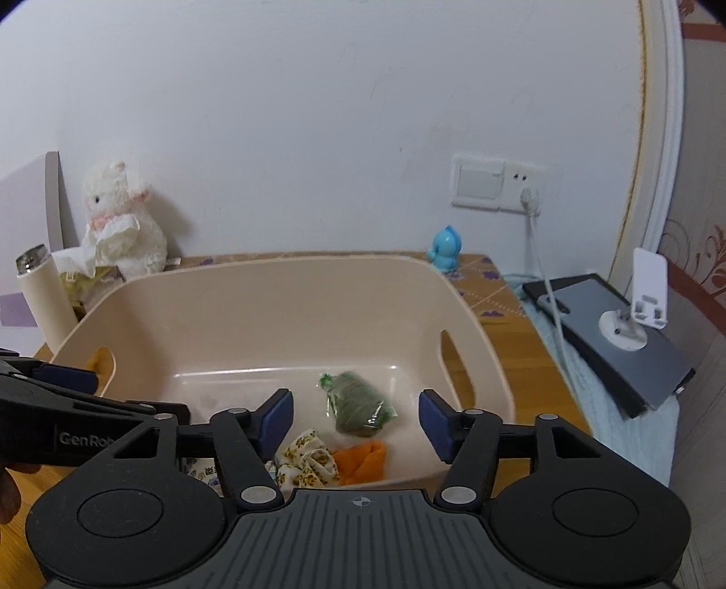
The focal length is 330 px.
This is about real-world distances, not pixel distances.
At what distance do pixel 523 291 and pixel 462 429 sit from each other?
535 millimetres

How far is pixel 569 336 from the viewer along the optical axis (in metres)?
0.452

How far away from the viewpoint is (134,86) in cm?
38.2

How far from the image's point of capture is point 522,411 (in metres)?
0.288

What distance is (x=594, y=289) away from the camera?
0.529 m

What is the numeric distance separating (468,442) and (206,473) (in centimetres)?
19.2

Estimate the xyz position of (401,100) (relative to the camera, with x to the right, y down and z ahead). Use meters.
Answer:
(0.063, -0.329, 0.434)

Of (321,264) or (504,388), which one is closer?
(504,388)

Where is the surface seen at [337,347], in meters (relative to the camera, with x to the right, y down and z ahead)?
(-0.021, 0.027, 0.321)

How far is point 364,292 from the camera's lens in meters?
0.294

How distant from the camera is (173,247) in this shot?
57.1 centimetres

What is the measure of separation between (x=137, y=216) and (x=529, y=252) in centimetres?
69.8

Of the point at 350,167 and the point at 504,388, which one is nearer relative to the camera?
the point at 504,388

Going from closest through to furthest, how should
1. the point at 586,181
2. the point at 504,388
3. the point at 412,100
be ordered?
the point at 504,388 → the point at 412,100 → the point at 586,181

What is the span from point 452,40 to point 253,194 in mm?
410

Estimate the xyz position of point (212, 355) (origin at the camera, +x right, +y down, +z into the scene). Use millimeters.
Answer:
(-147, 37, 315)

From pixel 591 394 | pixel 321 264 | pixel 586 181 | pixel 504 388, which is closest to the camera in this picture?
pixel 504 388

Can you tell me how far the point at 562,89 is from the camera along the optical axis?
1.294 feet

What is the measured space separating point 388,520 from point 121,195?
579mm

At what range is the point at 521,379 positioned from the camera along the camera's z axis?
32.2 cm

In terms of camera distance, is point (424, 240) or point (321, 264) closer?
point (321, 264)

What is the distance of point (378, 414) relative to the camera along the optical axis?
0.880 ft

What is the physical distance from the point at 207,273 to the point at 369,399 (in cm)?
17.5
